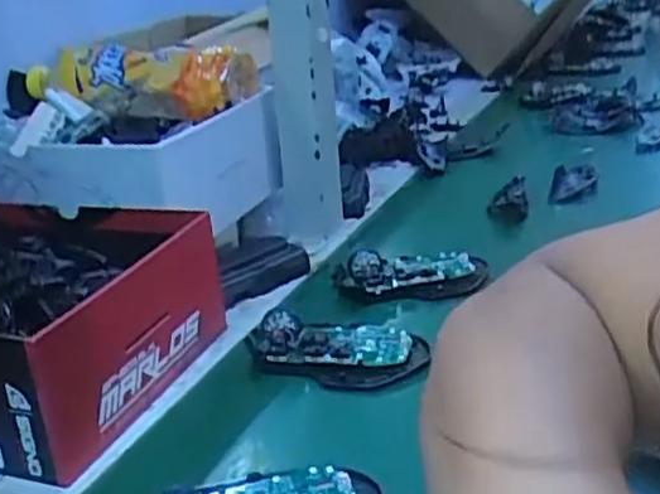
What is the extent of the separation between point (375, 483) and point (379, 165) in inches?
20.55

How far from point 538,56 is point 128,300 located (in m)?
0.86

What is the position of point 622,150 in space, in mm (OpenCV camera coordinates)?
(299, -99, 860)

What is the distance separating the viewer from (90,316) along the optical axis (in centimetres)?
45.4

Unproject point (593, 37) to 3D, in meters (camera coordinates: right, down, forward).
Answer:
(0.407, -0.324, 1.298)

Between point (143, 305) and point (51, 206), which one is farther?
point (51, 206)

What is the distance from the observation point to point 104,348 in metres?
0.47

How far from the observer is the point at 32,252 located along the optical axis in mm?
594

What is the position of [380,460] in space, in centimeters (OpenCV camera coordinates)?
(2.6, 11.1, 43.2)

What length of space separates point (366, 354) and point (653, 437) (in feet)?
0.74

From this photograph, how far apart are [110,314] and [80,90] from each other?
0.30 metres

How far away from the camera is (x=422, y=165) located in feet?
2.88

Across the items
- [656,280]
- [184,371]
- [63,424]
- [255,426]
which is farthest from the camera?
[184,371]

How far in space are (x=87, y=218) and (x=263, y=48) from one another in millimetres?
349

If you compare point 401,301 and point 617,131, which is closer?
point 401,301

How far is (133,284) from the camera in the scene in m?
0.48

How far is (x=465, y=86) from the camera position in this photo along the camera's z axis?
1157 millimetres

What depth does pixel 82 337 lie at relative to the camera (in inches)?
17.75

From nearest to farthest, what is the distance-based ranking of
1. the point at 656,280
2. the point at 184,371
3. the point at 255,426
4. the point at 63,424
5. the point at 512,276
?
the point at 656,280 < the point at 512,276 < the point at 63,424 < the point at 255,426 < the point at 184,371

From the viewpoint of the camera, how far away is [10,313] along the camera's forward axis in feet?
1.79

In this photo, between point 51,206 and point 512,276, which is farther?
point 51,206

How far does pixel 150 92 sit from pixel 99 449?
33.4 cm

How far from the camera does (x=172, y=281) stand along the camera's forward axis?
1.699ft
